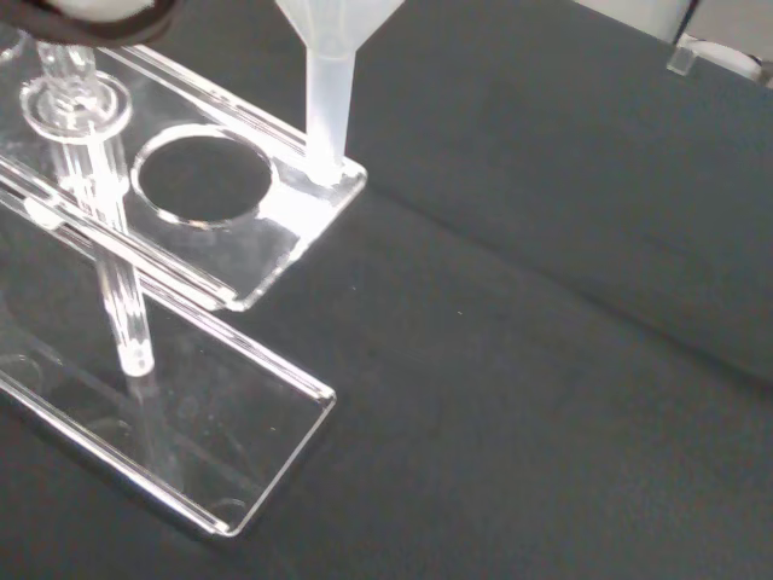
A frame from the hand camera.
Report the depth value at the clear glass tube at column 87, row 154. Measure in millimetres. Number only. 252
